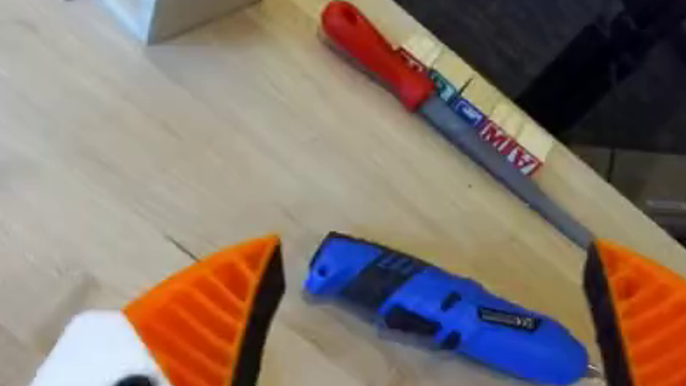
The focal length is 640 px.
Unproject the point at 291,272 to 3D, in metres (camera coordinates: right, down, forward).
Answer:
(-0.032, 0.050, 0.406)

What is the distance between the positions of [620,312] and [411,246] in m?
0.309

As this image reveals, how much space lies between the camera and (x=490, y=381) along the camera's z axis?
16.54 inches

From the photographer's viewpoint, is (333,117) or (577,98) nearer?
(333,117)

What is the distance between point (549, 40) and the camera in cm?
231.5

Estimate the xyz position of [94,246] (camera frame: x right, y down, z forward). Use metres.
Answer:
(-0.135, 0.030, 0.369)

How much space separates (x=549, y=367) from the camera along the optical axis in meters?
0.400

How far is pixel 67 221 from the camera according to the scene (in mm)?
371

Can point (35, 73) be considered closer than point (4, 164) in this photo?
No

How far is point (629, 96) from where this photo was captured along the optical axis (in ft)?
7.690

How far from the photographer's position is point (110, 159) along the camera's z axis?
400mm

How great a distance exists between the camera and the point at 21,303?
0.341 metres

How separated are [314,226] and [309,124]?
85 millimetres

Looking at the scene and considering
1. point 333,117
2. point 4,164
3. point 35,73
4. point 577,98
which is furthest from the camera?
point 577,98

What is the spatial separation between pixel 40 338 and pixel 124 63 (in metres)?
0.188

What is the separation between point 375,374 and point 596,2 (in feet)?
8.543

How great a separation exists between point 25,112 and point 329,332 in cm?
21.9

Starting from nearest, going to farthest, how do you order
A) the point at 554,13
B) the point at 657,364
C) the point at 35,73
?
1. the point at 657,364
2. the point at 35,73
3. the point at 554,13

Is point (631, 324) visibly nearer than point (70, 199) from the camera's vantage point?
Yes

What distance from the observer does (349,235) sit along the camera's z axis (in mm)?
437

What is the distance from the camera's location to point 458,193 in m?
0.495

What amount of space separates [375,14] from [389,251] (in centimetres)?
25.3

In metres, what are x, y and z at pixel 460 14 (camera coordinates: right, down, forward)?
(0.402, -0.609, 2.169)
